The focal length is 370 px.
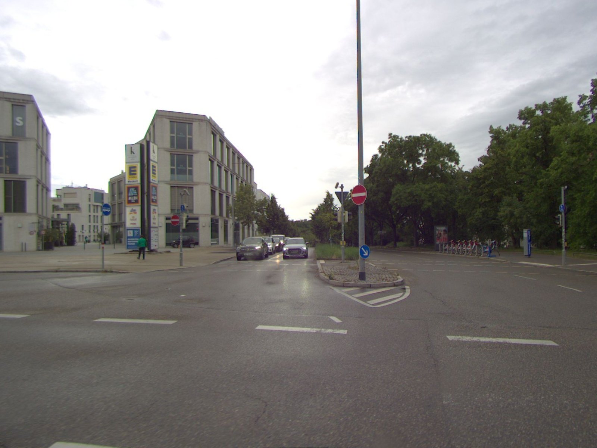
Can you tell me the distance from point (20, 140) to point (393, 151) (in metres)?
41.9

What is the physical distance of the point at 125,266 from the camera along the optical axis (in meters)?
18.0

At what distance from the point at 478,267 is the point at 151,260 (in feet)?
58.9

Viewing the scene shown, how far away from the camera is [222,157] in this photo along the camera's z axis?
2287 inches

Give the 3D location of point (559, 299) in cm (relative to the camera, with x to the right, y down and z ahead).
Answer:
(600, 167, 830)

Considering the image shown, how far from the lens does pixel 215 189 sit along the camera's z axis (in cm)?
5300

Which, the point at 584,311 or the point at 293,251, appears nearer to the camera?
the point at 584,311

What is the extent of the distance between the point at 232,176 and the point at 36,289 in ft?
181

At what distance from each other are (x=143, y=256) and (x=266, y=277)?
52.1 feet

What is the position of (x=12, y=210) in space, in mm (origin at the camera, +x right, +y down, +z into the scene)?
(-30651, -1385, 40114)

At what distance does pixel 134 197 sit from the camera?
112 ft

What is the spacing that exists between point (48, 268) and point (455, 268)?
18.6 meters

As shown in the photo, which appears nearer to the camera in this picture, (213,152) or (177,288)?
(177,288)

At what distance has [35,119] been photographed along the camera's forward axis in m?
45.1

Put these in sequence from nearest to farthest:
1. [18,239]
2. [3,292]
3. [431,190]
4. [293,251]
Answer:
1. [3,292]
2. [293,251]
3. [431,190]
4. [18,239]

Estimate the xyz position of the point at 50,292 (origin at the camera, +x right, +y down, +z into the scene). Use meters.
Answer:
(-6.46, 1.70, 9.71)

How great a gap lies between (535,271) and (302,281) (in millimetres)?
10656

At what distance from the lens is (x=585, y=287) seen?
10.6 m

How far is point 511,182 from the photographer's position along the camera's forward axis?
37578mm

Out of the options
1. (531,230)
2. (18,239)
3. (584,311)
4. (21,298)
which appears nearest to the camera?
(584,311)

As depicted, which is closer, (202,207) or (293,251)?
(293,251)

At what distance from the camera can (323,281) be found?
11.2 m

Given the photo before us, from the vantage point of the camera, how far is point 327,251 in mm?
23333
